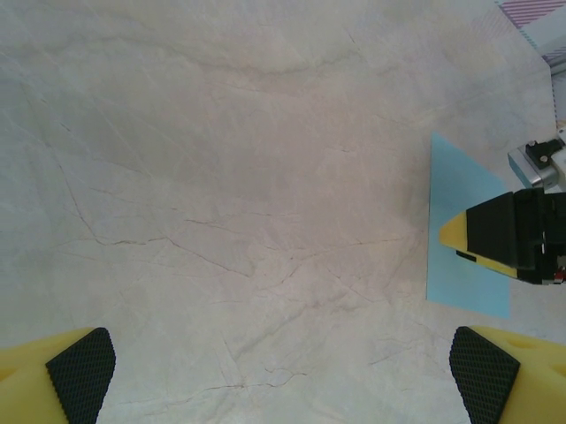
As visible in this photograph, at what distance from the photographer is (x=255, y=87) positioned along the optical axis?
250mm

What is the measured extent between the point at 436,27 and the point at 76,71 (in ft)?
1.405

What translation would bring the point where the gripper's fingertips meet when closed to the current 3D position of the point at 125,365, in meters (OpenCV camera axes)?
(-0.079, 0.043, 0.084)

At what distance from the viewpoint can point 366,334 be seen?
28.5 cm

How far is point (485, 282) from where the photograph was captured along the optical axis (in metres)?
0.421

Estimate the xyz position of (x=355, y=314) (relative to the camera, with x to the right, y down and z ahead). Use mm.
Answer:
(62, 82, 280)

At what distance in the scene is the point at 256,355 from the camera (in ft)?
0.727

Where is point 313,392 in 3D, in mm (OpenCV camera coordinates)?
(25, 127, 245)

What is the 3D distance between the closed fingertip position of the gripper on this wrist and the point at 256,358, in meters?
0.142

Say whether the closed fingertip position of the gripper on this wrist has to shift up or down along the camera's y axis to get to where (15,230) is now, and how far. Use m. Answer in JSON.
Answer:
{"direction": "up", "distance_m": 0.027}

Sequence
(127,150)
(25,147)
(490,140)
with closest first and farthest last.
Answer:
1. (25,147)
2. (127,150)
3. (490,140)

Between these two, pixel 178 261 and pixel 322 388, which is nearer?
pixel 178 261

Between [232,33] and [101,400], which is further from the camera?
[232,33]

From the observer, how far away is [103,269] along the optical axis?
6.96 inches

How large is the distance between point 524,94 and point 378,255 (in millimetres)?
517

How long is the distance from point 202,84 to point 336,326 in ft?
0.654

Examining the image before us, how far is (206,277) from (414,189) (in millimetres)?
242

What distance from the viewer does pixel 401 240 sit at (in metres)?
0.330

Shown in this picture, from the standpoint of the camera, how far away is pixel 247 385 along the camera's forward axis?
21.5 centimetres

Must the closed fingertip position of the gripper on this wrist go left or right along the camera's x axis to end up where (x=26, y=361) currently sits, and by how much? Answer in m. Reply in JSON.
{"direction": "left", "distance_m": 0.052}

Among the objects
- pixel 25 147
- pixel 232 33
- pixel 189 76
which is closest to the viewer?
pixel 25 147

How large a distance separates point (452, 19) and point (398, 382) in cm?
46.1

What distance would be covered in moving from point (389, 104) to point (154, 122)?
0.242 m

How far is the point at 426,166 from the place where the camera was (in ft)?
1.229

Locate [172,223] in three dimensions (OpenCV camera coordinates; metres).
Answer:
(-0.061, 0.006, 0.201)

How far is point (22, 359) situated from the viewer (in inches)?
2.80
